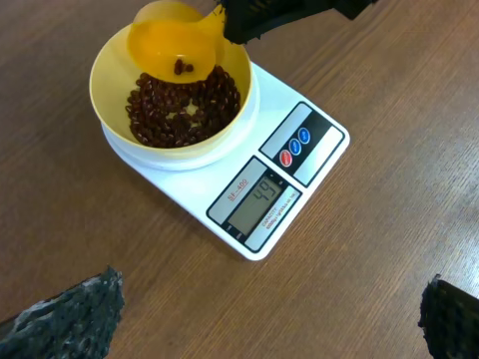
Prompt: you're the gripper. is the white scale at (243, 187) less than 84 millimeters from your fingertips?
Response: No.

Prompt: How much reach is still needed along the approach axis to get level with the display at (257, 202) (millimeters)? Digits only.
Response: 174

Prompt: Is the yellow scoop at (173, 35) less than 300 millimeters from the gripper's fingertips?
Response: Yes.

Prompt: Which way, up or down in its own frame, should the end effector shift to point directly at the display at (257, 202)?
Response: down

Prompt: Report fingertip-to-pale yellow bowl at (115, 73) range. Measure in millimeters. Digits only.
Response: 246

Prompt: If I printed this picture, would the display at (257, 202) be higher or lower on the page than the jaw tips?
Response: Higher.

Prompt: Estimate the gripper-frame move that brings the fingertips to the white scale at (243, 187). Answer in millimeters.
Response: left by 28; down by 59; forward by 181

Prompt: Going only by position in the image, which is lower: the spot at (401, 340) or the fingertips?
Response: The spot at (401, 340).

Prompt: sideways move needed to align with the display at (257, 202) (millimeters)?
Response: left by 16

